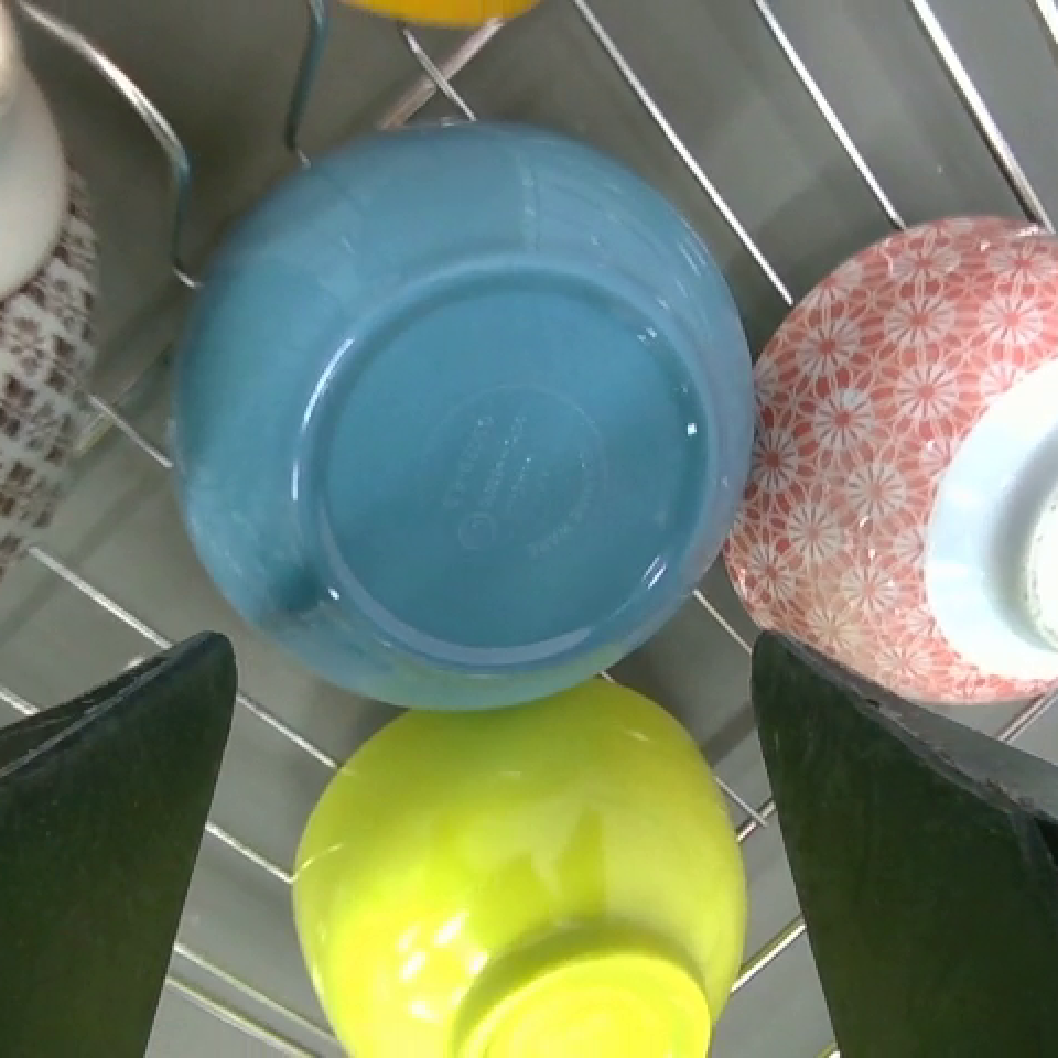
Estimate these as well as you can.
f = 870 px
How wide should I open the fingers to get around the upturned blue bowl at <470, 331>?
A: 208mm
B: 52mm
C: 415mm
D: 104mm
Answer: D
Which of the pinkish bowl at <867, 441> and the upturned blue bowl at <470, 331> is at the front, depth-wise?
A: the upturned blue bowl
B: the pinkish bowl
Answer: A
